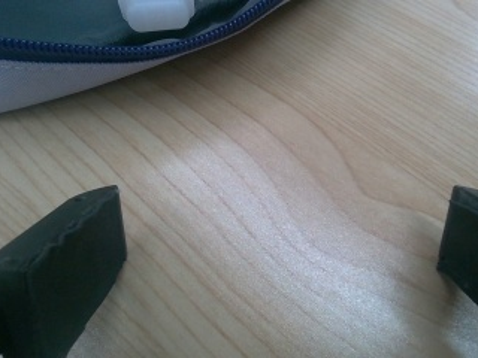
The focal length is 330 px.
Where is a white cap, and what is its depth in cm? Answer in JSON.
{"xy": [151, 15], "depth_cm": 10.7}
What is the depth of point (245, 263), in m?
0.095
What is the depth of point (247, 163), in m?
0.110
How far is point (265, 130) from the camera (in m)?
0.116
